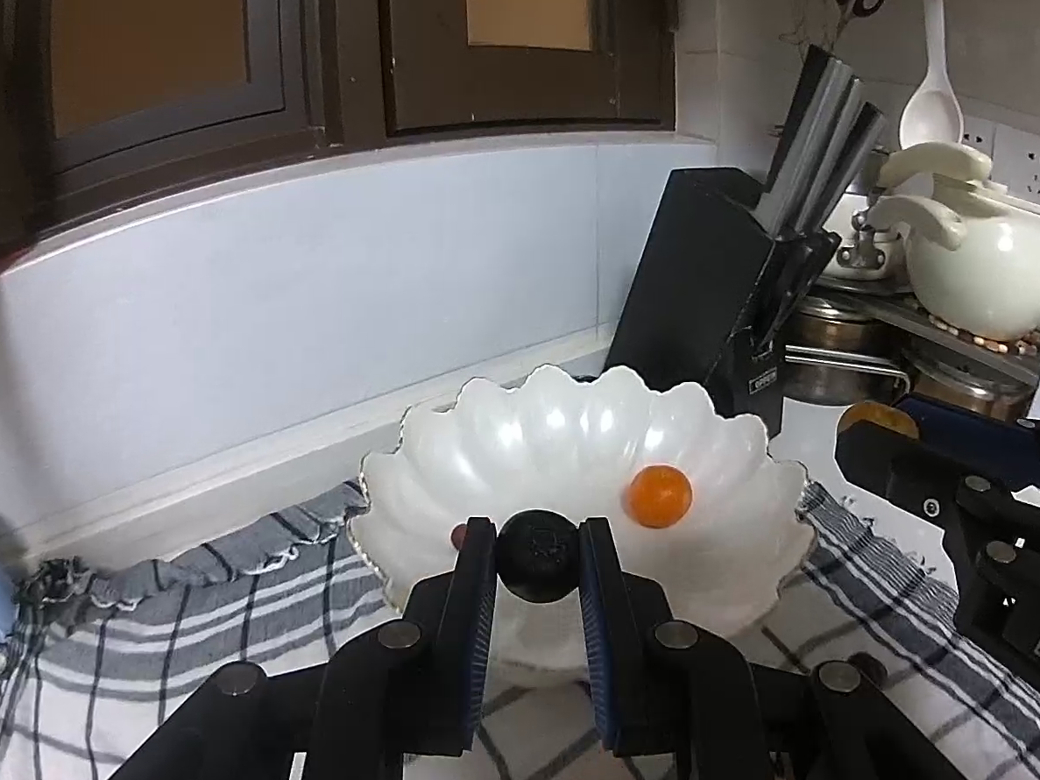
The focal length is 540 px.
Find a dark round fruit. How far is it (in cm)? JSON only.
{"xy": [540, 545], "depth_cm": 11.7}
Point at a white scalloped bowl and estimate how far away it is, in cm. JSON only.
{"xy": [559, 443], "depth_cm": 43.0}
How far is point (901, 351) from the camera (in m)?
0.446
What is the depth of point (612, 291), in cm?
54.2
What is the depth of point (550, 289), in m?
0.496
